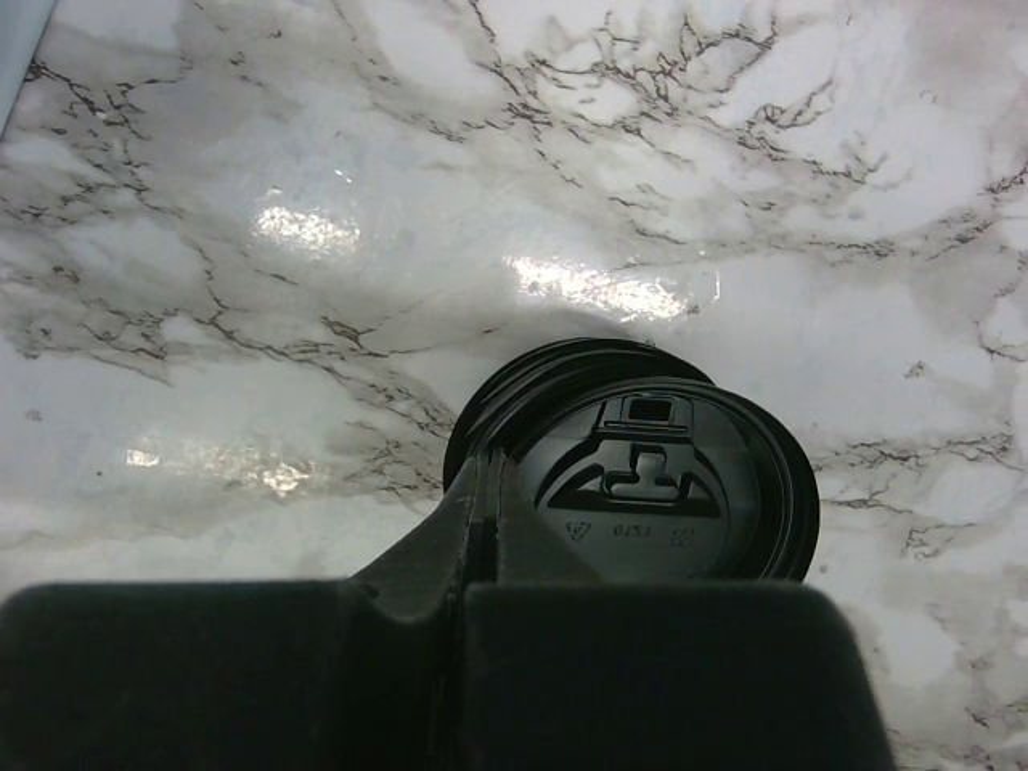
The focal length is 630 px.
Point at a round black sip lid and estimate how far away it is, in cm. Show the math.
Location: (665, 477)
Edge pixels: (489, 379), (808, 565)
Apparent span = √((808 − 489)² + (565 − 379)²) = 369 px
Real span ≈ 10.8 cm
Depth = focal length × real span / apparent span = 630 × 10.8 / 369 = 18.4 cm
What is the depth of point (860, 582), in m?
0.254
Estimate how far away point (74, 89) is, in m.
0.188
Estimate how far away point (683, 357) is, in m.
0.224
